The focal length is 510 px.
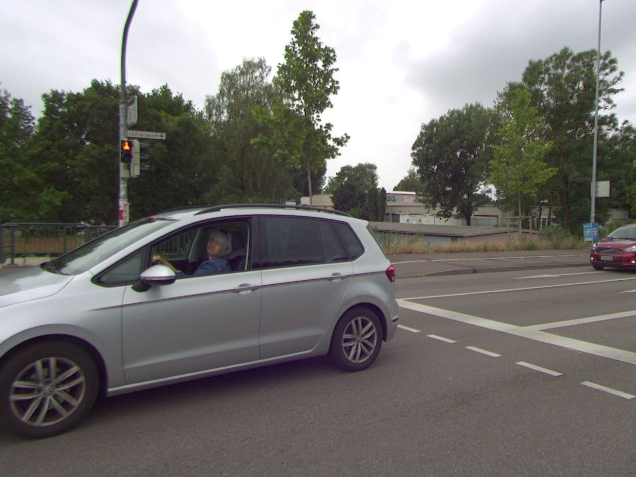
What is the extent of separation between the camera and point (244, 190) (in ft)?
151

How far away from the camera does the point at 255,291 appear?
434 centimetres

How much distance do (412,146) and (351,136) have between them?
39826mm

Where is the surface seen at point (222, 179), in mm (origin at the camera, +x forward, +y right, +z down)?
(42413, -7893, -4759)

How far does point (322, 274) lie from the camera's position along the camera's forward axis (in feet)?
15.4

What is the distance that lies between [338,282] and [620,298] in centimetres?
756

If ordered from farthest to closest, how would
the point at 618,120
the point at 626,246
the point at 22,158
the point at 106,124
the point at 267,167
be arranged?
the point at 618,120 → the point at 267,167 → the point at 106,124 → the point at 22,158 → the point at 626,246

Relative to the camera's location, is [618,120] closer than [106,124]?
No

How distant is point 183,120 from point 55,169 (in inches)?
451

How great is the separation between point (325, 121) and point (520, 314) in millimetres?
11523

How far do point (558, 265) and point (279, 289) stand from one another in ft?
48.9

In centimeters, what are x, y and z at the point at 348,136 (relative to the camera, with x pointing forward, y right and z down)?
(1874, 114, -365)

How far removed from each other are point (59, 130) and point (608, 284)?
37.4m

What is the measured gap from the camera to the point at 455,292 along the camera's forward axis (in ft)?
34.3

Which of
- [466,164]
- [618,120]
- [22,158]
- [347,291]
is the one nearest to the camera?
[347,291]

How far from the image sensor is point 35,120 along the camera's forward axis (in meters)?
35.0

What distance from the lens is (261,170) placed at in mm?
40701

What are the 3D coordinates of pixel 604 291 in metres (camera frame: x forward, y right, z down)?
(10.74, 6.24, 1.11)

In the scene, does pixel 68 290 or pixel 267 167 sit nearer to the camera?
pixel 68 290

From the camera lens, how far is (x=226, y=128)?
44.1 m

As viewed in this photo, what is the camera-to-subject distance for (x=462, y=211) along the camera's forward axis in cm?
5219

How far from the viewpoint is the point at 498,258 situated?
17596mm

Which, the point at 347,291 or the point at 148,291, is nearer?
the point at 148,291
